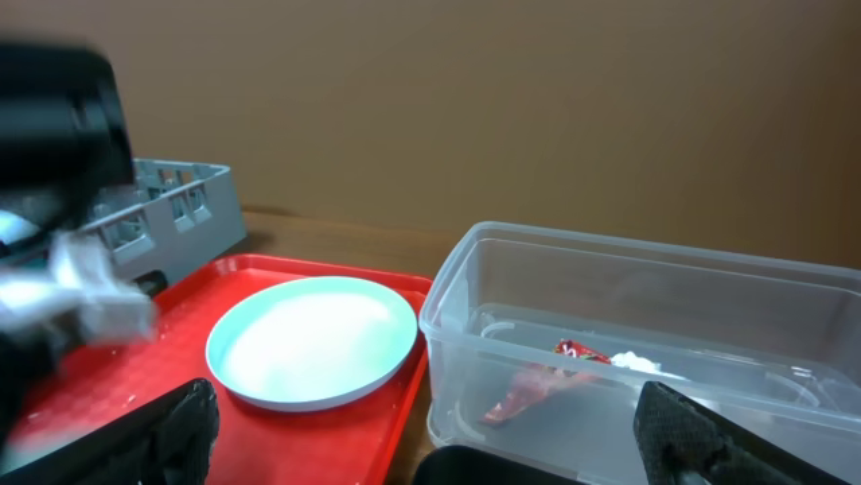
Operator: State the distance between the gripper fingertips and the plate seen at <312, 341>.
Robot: 330mm
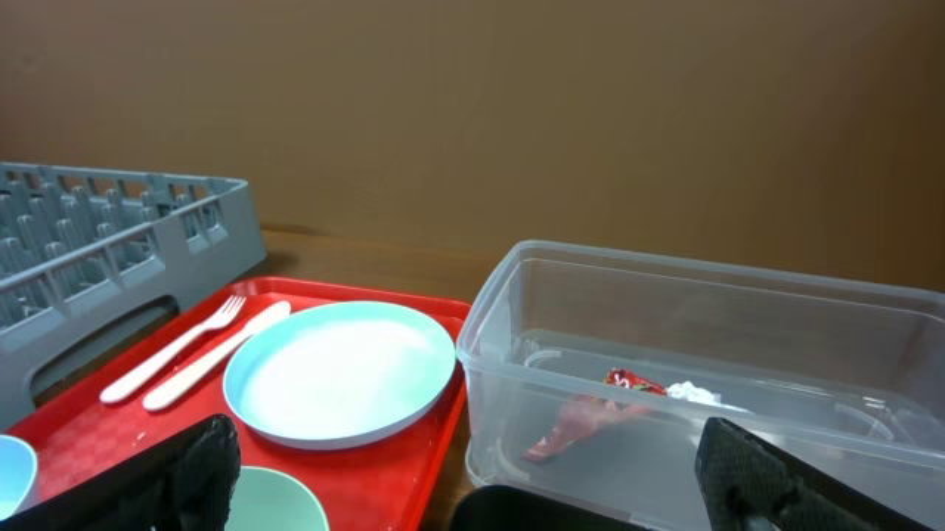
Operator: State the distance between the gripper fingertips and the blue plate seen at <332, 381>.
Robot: 323mm
